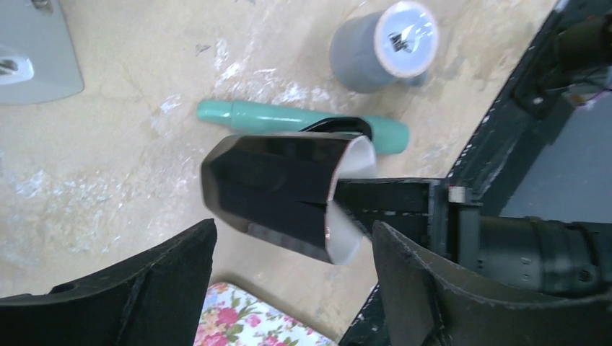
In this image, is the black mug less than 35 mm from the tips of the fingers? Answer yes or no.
No

